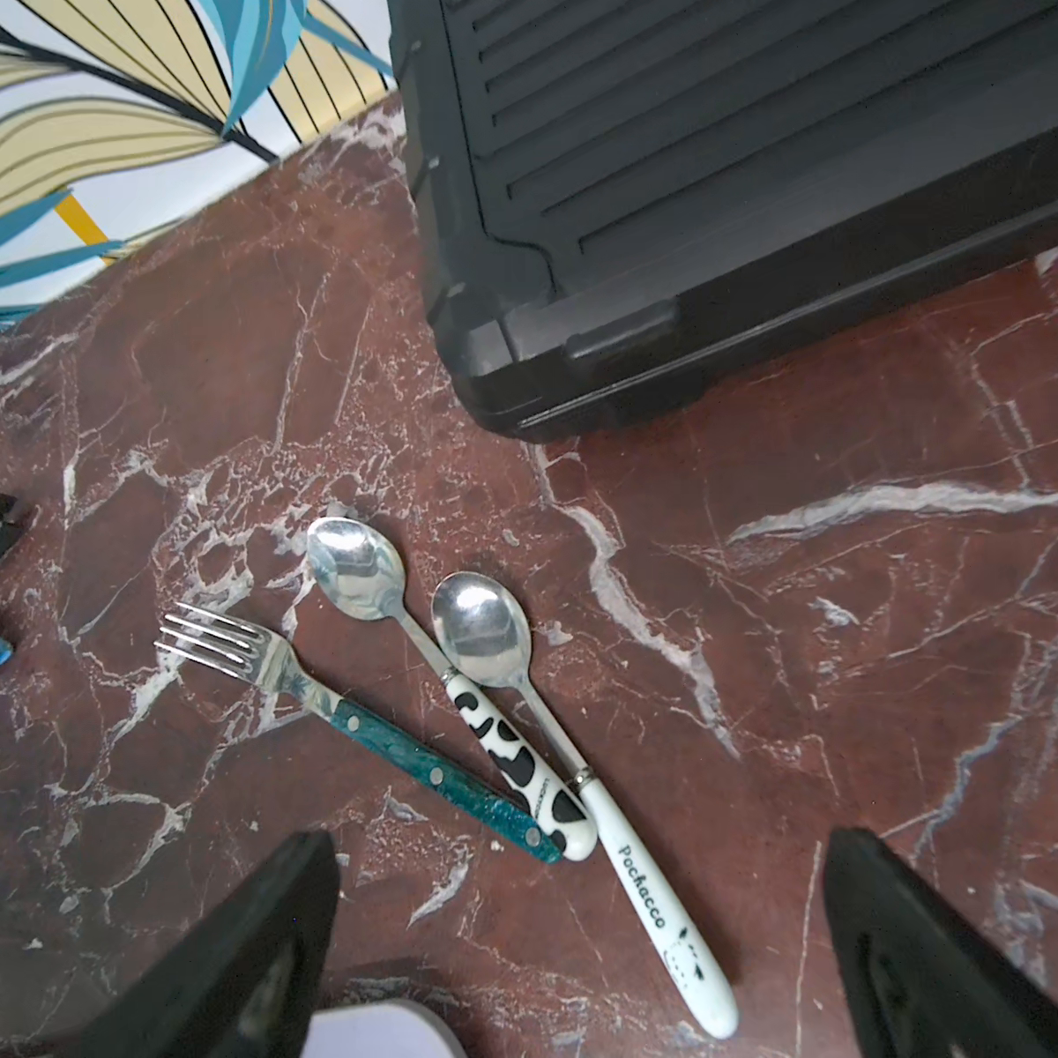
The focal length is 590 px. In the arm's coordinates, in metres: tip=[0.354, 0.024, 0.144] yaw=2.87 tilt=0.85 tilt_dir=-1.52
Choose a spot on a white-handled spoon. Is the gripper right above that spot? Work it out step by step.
White-handled spoon: at (650, 899)
Spot straight below the gripper: (703, 794)
Gap right in the image ~ -0.018 m
Gap up in the image ~ -0.030 m
Image right, in the arm's axes = (cos(yaw), sin(yaw)) = (cos(2.87), sin(2.87)) = (-0.963, 0.268)
Image up, in the arm's axes = (-sin(yaw), cos(yaw)) = (-0.268, -0.963)
Move = gap right * image right + gap up * image up = -0.018 * (-0.963, 0.268) + (-0.030) * (-0.268, -0.963) = (0.025, 0.024) m
New position = tip + move = (0.354, 0.024) + (0.025, 0.024) = (0.379, 0.048) m
Distance to move = sqrt(0.025**2 + 0.024**2) = 0.035 m
Lined up (within 0.02 m)? 0.035 >= 0.02, so no
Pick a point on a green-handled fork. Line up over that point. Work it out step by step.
Green-handled fork: at (384, 732)
Spot straight below the gripper: (703, 794)
Gap right in the image ~ -0.132 m
Gap up in the image ~ 0.019 m
Image right, in the arm's axes = (cos(yaw), sin(yaw)) = (cos(2.87), sin(2.87)) = (-0.963, 0.268)
Image up, in the arm's axes = (-sin(yaw), cos(yaw)) = (-0.268, -0.963)
Move = gap right * image right + gap up * image up = -0.132 * (-0.963, 0.268) + 0.019 * (-0.268, -0.963) = (0.122, -0.054) m
New position = tip + move = (0.354, 0.024) + (0.122, -0.054) = (0.476, -0.030) m
Distance to move = sqrt(0.122**2 + (-0.054)**2) = 0.133 m
Lined up to begin with (within 0.02 m)? 0.133 >= 0.02, so no
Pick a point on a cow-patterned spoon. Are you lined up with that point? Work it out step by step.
Cow-patterned spoon: at (514, 753)
Spot straight below the gripper: (703, 794)
Gap right in the image ~ -0.069 m
Gap up in the image ~ 0.012 m
Image right, in the arm's axes = (cos(yaw), sin(yaw)) = (cos(2.87), sin(2.87)) = (-0.963, 0.268)
Image up, in the arm's axes = (-sin(yaw), cos(yaw)) = (-0.268, -0.963)
Move = gap right * image right + gap up * image up = -0.069 * (-0.963, 0.268) + 0.012 * (-0.268, -0.963) = (0.063, -0.030) m
New position = tip + move = (0.354, 0.024) + (0.063, -0.030) = (0.417, -0.006) m
Distance to move = sqrt(0.063**2 + (-0.030)**2) = 0.070 m
Lined up (within 0.02 m)? 0.070 >= 0.02, so no
